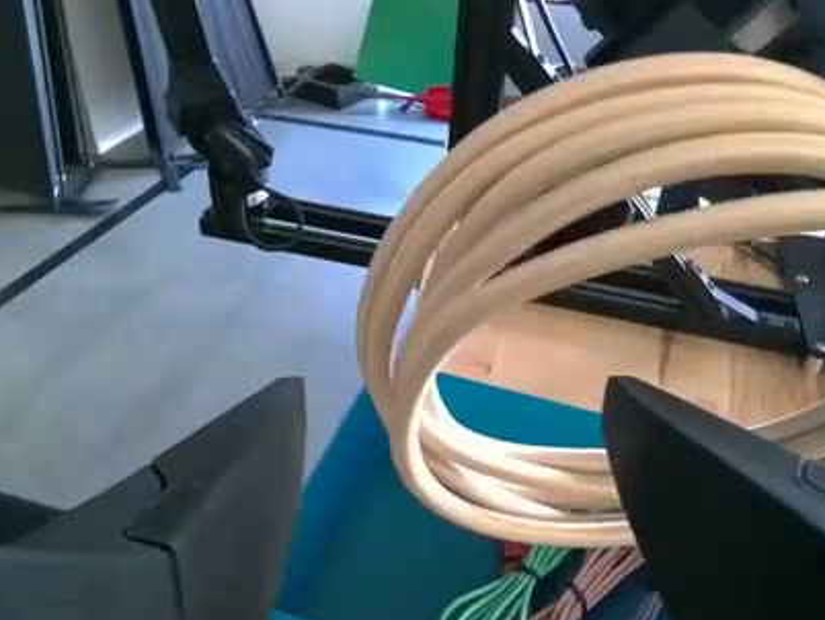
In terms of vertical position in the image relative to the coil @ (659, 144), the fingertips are further down.
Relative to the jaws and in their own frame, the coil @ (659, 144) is 3.5 cm to the right, 3.8 cm up and 2.5 cm forward.
